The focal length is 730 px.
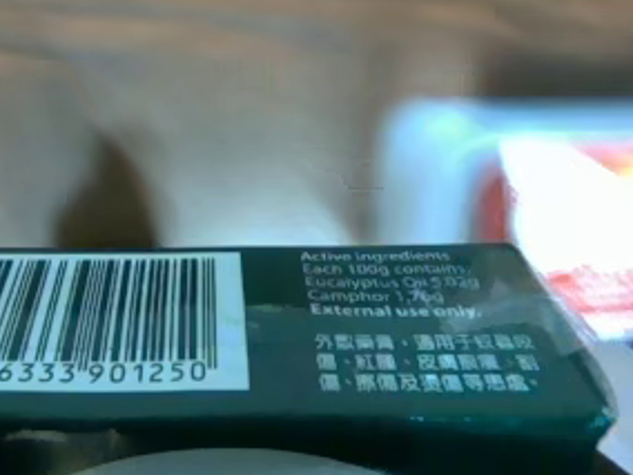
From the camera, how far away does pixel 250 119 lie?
28.6 centimetres

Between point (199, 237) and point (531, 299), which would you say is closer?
point (531, 299)

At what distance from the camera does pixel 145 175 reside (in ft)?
0.94

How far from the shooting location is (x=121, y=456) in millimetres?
60

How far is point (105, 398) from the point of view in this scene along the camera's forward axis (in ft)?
0.20

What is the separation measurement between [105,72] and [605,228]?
19.8 centimetres

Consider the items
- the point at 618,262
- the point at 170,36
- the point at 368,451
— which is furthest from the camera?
the point at 618,262

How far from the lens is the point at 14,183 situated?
27.9 centimetres

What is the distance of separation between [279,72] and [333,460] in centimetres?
23.5

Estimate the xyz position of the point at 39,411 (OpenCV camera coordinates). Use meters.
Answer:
(-0.023, 0.015, 0.059)

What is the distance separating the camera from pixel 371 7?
27.9 cm

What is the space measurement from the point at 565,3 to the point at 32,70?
209 millimetres

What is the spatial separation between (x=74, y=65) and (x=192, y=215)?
7.7cm

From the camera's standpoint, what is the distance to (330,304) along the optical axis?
0.07 meters

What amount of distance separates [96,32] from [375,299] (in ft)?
0.75

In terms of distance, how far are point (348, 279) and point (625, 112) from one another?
272 mm

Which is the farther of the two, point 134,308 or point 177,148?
point 177,148

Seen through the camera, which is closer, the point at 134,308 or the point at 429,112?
the point at 134,308

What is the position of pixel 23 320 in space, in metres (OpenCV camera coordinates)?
(-0.028, 0.008, 0.066)

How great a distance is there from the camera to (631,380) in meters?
0.36

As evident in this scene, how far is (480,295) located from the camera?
75 millimetres

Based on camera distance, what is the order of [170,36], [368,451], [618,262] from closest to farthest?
[368,451]
[170,36]
[618,262]

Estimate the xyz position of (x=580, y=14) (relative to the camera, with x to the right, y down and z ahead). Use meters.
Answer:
(0.102, -0.088, 0.294)
